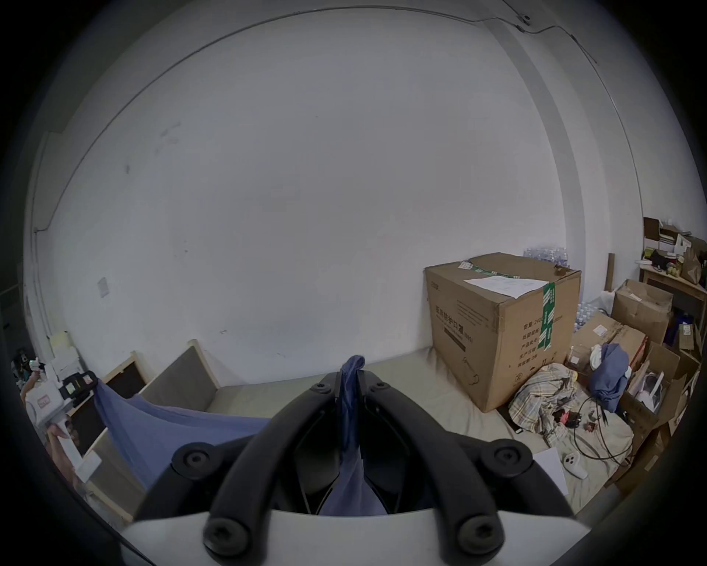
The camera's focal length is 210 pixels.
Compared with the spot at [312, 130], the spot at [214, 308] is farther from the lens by 14.9 centimetres.
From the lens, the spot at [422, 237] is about 108.7 centimetres away.
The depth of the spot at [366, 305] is 115.3 centimetres.
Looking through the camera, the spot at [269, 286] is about 106.4 centimetres away.
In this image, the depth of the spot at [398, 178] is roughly 100.5 centimetres.
